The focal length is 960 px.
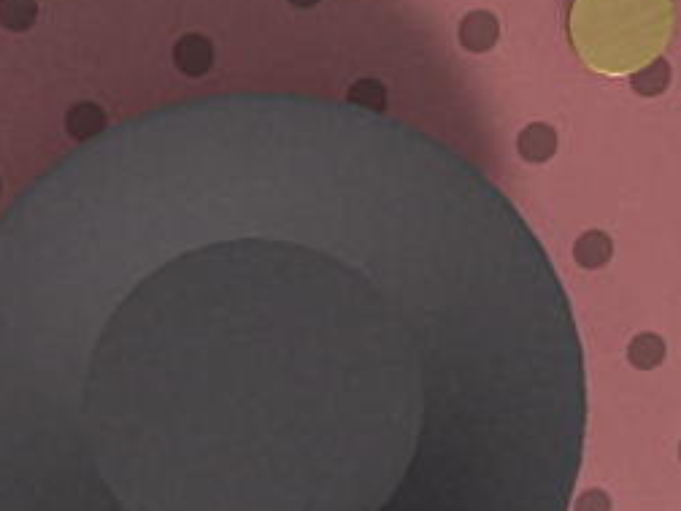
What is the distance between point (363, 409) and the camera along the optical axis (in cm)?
22.3

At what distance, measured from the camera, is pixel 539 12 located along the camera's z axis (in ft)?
0.724

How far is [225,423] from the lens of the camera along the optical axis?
0.219 metres

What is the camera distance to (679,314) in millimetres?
235

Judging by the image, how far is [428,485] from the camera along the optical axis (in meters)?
0.225

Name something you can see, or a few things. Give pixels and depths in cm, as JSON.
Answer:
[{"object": "coin", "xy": [620, 20], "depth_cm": 22.1}, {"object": "plate", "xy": [258, 406], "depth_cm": 22.0}]

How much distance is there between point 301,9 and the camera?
0.213 meters
